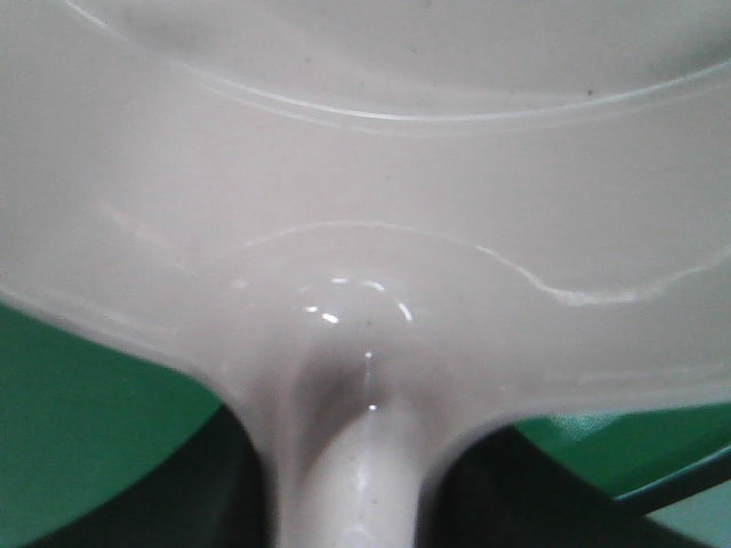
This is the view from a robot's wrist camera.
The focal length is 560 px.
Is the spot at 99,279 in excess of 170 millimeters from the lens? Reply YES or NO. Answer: NO
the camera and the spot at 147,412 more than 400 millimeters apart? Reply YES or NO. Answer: NO
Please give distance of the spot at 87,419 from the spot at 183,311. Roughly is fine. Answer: 188 millimeters
